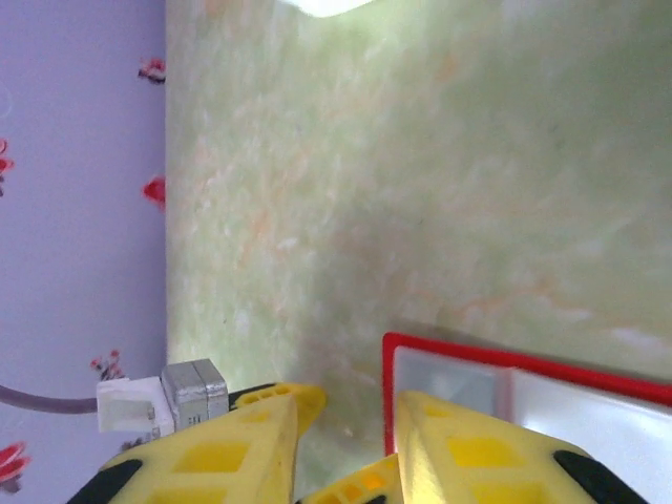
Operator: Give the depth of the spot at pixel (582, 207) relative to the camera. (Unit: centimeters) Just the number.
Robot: 16.3
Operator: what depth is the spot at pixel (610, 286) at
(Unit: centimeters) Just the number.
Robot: 15.7
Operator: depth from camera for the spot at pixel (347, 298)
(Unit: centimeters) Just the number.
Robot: 27.5
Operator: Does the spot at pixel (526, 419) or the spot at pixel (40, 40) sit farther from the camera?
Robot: spot at pixel (40, 40)
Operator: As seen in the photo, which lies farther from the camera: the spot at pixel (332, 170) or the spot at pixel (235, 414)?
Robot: spot at pixel (332, 170)
